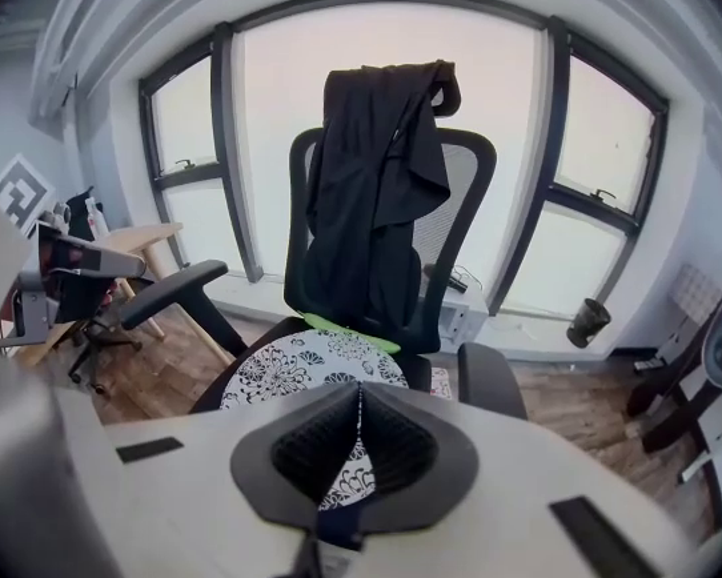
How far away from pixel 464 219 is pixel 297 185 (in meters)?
0.430

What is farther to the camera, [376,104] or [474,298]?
[474,298]

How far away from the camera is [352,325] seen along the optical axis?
55.3cm

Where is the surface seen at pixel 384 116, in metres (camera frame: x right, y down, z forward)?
(0.056, -0.402, 0.381)

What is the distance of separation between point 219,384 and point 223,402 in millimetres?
61

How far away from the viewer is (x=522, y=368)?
0.955 m

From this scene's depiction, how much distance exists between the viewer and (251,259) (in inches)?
52.13

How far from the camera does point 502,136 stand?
67.9 cm

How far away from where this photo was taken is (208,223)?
4.132 feet

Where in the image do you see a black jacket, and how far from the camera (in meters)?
(376, 177), 0.411 meters

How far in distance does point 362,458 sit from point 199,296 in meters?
0.454

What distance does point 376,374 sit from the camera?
449 millimetres

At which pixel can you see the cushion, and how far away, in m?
[303, 362], 0.476 m

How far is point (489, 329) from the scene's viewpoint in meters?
1.076

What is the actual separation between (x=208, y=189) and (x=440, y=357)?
181.6 cm

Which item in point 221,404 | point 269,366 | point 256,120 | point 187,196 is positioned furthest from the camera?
point 187,196

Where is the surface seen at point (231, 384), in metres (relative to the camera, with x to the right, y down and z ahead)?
(-0.292, 0.217, 0.385)

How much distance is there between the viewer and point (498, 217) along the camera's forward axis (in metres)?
0.892
